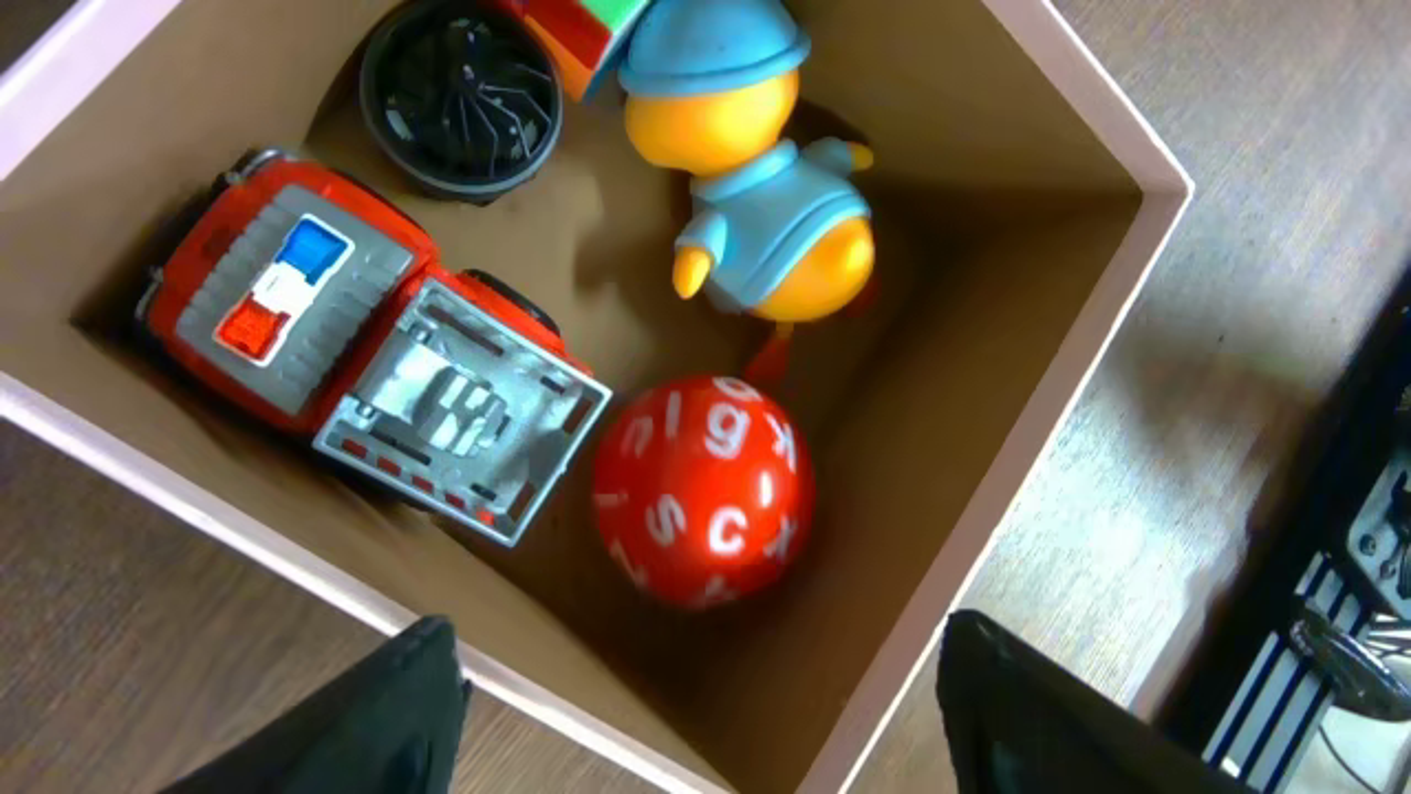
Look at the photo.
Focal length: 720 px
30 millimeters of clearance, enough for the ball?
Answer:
No
